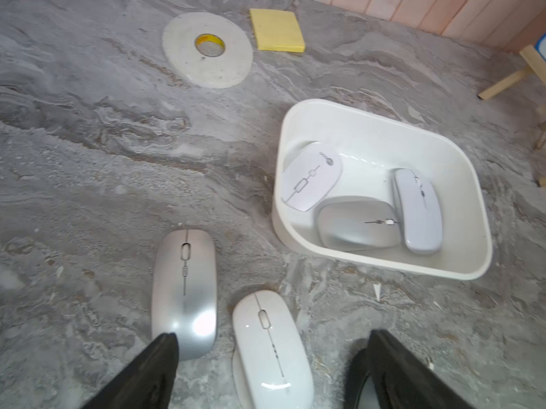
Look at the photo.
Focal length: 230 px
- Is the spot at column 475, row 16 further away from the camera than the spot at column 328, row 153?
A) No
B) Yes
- B
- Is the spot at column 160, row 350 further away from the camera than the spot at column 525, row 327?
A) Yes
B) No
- B
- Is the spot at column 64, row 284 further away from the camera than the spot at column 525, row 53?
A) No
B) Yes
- A
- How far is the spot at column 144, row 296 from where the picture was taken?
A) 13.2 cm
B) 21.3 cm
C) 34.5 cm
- B
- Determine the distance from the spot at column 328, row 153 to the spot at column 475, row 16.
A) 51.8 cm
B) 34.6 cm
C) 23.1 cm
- A
